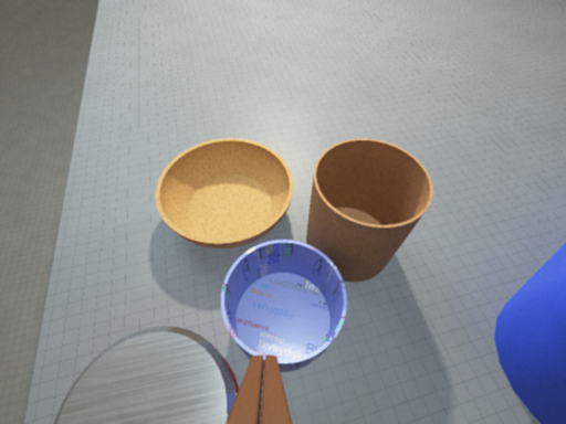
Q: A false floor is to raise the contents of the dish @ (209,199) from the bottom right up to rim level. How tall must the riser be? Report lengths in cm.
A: 3
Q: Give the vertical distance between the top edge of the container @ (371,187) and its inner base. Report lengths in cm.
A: 7
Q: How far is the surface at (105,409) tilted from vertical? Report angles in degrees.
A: 90
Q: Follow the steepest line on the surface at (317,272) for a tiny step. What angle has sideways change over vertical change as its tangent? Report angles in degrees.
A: 2
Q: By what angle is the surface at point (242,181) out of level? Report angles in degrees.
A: 2
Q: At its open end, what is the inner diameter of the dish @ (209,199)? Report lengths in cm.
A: 10
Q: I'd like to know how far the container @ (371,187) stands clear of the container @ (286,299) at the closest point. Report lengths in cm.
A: 1
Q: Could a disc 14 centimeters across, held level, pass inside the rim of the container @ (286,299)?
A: No.
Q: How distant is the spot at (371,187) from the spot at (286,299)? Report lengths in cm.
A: 10
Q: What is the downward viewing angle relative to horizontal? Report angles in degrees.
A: 55
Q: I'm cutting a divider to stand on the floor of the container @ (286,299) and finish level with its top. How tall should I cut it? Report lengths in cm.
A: 4
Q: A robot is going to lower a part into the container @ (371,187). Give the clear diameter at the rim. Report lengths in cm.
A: 6
